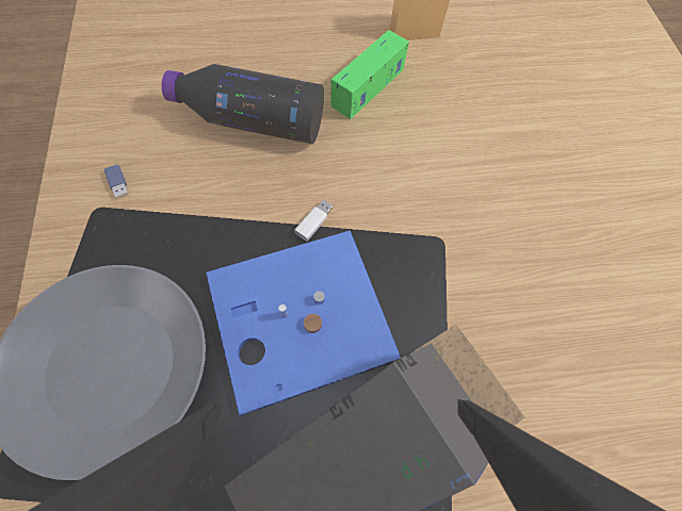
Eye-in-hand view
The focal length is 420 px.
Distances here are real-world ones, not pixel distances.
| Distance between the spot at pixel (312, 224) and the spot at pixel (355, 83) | 0.157 meters |
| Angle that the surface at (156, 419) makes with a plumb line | 58° |
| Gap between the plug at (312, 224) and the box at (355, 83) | 0.111 meters |
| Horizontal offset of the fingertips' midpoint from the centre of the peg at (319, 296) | 0.105 meters |
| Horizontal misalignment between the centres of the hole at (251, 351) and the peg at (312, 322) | 0.055 meters |
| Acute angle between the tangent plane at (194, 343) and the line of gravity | 55° |
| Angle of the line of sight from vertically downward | 25° |
